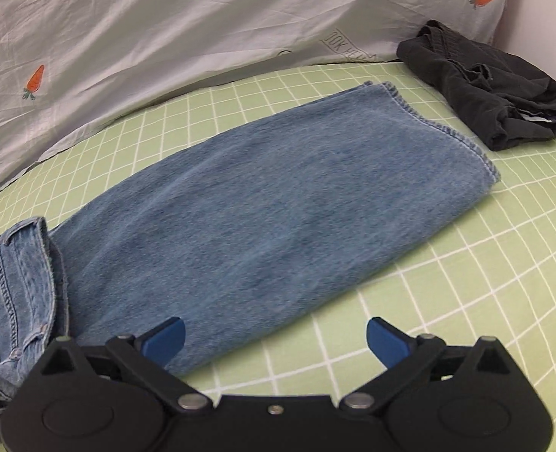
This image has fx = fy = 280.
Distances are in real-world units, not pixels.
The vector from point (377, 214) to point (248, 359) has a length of 16 centimetres.
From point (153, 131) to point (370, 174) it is 31 centimetres.
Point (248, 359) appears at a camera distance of 18 centimetres.
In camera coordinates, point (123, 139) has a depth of 37 centimetres.
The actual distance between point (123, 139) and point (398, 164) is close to 38 centimetres.
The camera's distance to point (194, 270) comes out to 21 centimetres.
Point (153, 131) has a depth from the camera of 37 centimetres.
